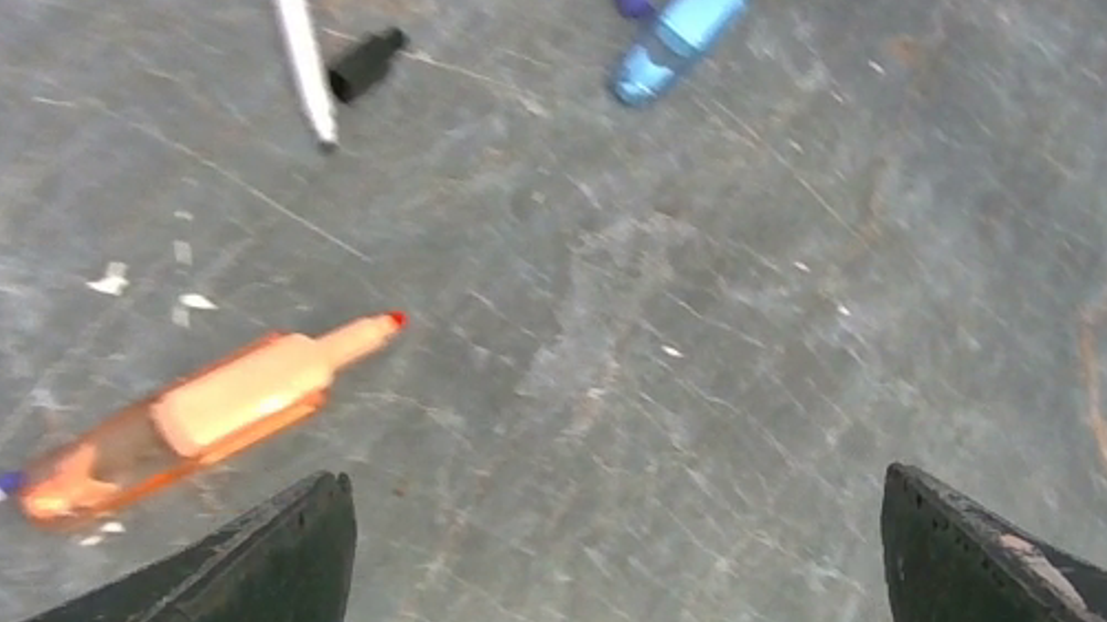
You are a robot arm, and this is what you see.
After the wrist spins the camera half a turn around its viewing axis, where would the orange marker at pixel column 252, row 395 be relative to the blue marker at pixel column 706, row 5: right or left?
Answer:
Right
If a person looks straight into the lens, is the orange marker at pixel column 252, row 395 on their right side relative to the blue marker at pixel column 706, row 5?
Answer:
Yes
